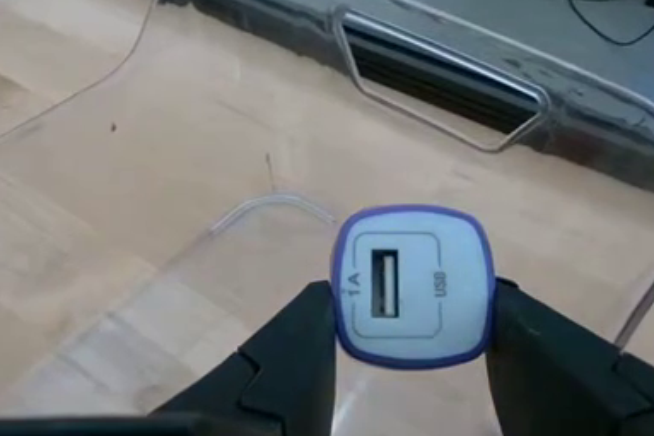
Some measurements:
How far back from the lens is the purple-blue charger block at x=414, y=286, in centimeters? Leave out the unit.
9.7

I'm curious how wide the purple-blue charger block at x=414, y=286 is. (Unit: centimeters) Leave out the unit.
2.9

